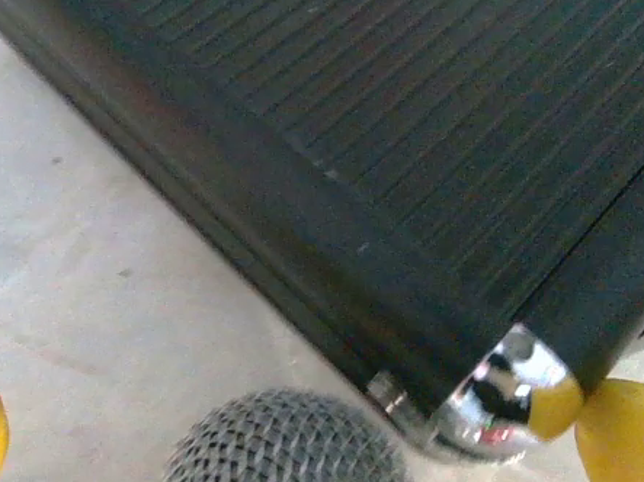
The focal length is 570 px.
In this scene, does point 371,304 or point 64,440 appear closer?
point 371,304

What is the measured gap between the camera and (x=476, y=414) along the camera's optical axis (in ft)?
0.27

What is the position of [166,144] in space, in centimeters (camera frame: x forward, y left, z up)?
(10.0, 2.8, 1.7)

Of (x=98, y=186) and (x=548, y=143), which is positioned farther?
(x=98, y=186)

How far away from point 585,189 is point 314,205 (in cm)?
4.2

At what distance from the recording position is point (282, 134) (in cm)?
9.4

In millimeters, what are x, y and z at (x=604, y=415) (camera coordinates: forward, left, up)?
(91, -43, -27)

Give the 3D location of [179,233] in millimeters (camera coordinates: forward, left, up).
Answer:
(159, 40, 2)

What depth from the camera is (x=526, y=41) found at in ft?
0.34

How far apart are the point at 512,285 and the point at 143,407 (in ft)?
0.32

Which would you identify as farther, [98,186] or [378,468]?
[98,186]

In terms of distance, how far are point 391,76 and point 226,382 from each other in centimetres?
8.5

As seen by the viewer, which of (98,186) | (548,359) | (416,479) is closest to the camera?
(548,359)

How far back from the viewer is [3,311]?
150mm

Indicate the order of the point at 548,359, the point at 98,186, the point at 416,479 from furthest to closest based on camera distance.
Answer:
the point at 98,186 → the point at 416,479 → the point at 548,359

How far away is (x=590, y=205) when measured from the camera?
0.09 m

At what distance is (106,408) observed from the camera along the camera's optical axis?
14.0 centimetres

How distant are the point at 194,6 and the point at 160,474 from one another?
0.10 meters

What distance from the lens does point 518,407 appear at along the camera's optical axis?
0.08 m

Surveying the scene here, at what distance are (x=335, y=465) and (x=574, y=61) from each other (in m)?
0.08

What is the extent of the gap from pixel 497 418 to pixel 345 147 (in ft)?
0.15

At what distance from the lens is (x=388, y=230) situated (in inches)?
3.44

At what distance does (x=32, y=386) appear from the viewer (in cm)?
14.2
